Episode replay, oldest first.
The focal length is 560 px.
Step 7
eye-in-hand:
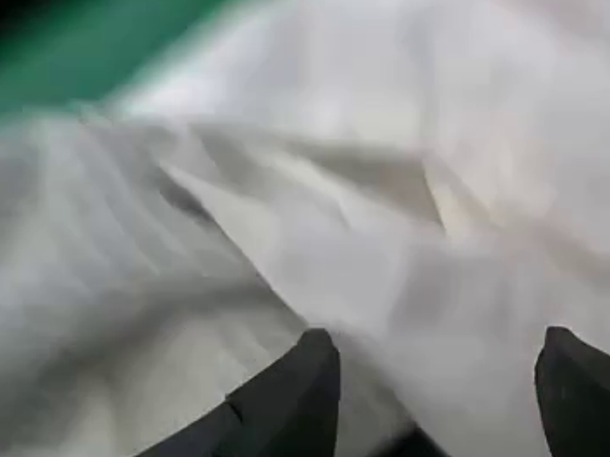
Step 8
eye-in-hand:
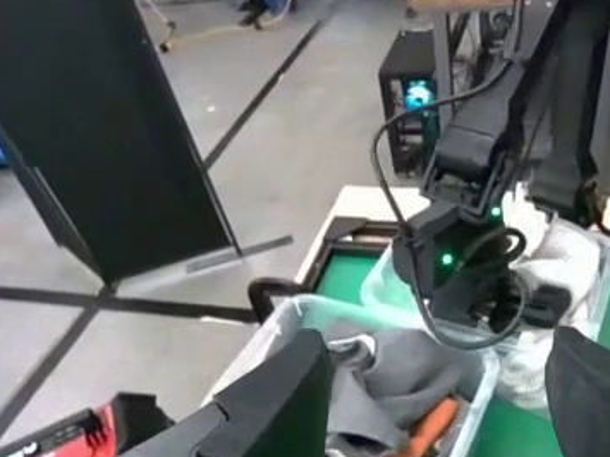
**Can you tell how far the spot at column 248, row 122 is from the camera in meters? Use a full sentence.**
Along the camera's viewing axis, the spot at column 248, row 122 is 3.157 m out.

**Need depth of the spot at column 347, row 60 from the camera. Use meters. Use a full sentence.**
Seen from the camera, the spot at column 347, row 60 lies at a depth of 3.481 m.

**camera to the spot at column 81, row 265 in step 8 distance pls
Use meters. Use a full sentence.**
The spot at column 81, row 265 in step 8 has a depth from the camera of 2.524 m.

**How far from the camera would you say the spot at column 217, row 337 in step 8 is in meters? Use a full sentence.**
The range from the camera to the spot at column 217, row 337 in step 8 is 1.971 m.

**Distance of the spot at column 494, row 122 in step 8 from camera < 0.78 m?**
Yes.

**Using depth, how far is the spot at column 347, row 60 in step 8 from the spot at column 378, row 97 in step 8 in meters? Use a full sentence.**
The straight-line distance between the spot at column 347, row 60 in step 8 and the spot at column 378, row 97 in step 8 is 0.556 m.

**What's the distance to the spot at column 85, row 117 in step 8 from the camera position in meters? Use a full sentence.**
The spot at column 85, row 117 in step 8 has a depth from the camera of 1.861 m.

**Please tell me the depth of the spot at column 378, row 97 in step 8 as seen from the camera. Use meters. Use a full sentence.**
Measured from the camera, the spot at column 378, row 97 in step 8 is 3.043 m away.

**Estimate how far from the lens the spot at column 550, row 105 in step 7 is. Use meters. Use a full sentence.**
The distance from the camera to the spot at column 550, row 105 in step 7 is 0.154 m.

